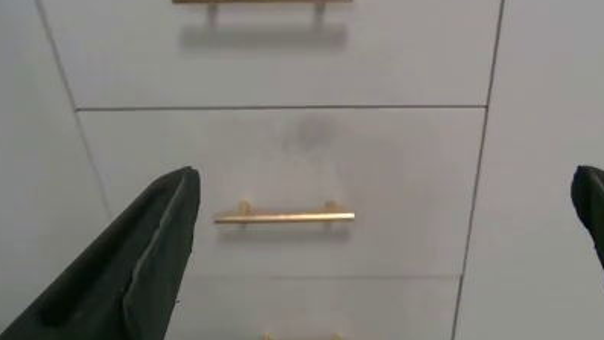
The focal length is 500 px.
Work out how far the spot at (333,227) is from the camera's viewpoint.
A: 47.4 in
B: 5.1 in
C: 22.6 in
D: 10.8 in

C

Work out how far the spot at (352,44) is from the camera's viewpoint.
A: 17.7 in
B: 25.7 in

A

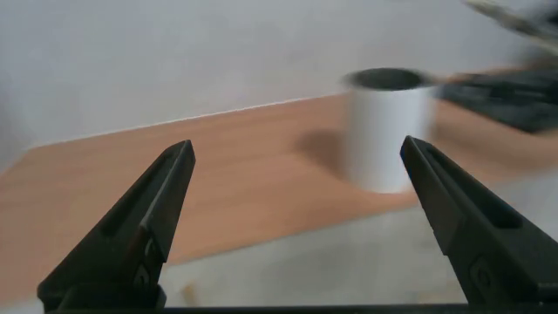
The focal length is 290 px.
Work out how far the spot at (466,133) is from the camera's viewpoint.
A: 26.9 in
B: 40.5 in

A

Work out how far the spot at (325,90) is from the camera's viewpoint.
A: 63.6 in
B: 41.2 in

B

